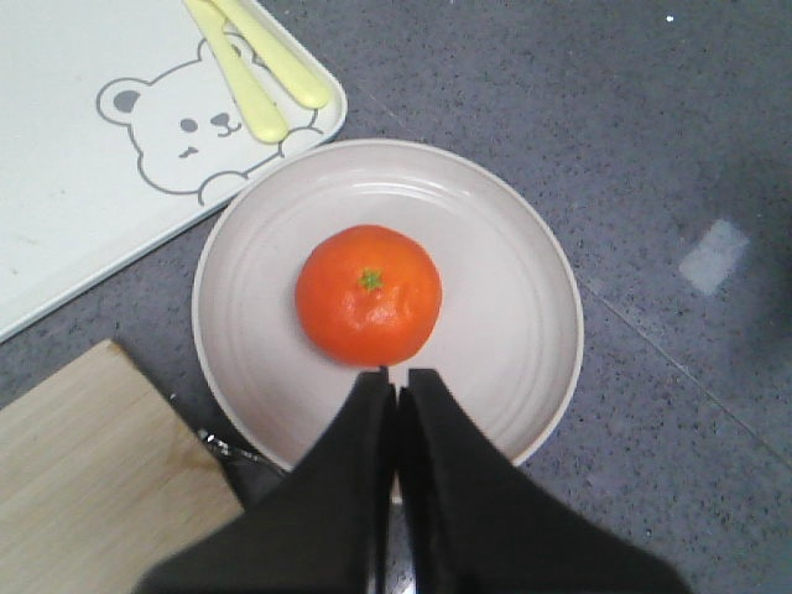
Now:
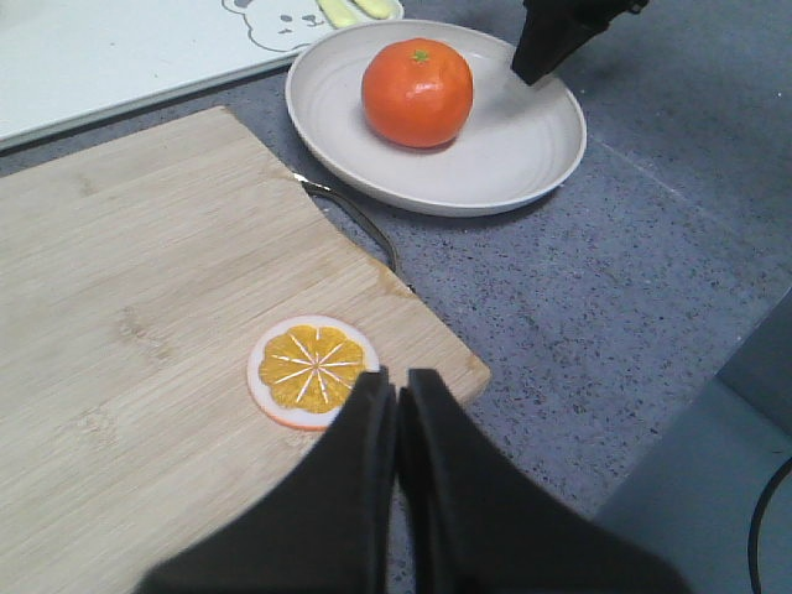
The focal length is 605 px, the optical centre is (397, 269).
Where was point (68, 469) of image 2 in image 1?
out of view
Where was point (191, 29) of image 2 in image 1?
[59, 167]
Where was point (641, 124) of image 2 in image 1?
[646, 254]
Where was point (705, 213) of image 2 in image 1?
[719, 403]
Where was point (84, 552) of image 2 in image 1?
out of view
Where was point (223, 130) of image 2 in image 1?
[114, 387]
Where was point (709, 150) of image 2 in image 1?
[725, 289]
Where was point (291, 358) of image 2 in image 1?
out of view
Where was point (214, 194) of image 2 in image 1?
[107, 518]
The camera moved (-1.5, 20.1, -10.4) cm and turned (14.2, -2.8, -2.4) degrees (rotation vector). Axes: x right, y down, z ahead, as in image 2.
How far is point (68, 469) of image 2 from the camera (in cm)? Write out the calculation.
In image 1: out of view, so can't triangulate
Depth ≈ 23.3 cm
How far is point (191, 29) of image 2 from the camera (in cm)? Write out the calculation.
In image 1: (59, 167)
Lens distortion: small
With the camera's turn undone = (59, 167) rotated by (-14.2, 2.8, 2.4) degrees = (102, 306)
Shift in y = 306 - 29 = 277 px
Pixels from centre = 306 - 269 = 37 px
Depth = (focal length × move down - pixels from centre × move ahead) / shift = (605 × 20.1 - 37 × (-10.4)) / 277 = (12160.5 - (-384.8)) / 277 = 12545.3 / 277 = 45.3 cm
